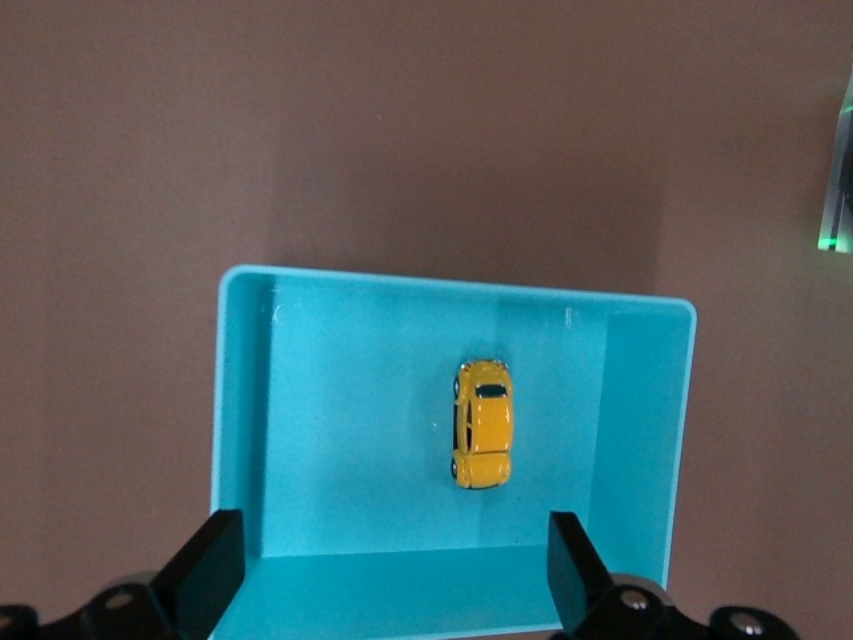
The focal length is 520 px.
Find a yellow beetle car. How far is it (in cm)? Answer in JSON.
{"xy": [481, 466], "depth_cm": 39.8}
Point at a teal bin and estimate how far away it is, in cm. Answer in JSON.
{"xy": [368, 546], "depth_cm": 42.5}
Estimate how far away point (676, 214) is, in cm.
46.5
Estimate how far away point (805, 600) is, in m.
0.53
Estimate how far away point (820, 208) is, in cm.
49.9
